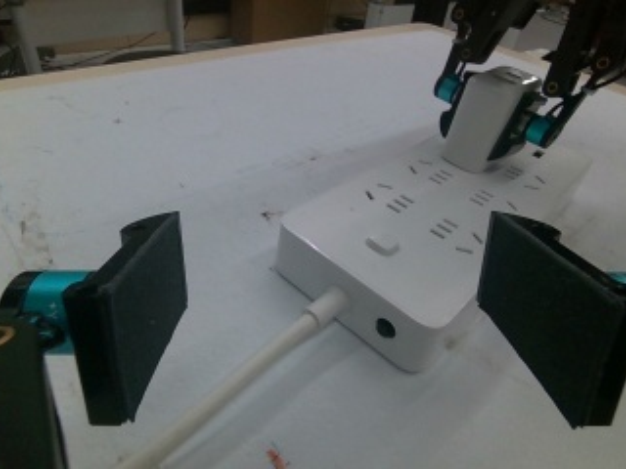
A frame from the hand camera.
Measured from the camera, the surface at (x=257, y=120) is thirteen inches away.
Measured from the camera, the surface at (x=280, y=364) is seven inches away.
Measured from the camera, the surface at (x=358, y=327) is seven inches away.
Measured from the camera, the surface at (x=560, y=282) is three inches away.
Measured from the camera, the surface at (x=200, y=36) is ninety-seven inches away.
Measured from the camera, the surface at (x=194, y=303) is seven inches away.
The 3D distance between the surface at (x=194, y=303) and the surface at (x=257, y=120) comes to eight inches.
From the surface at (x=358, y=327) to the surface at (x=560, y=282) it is four inches.
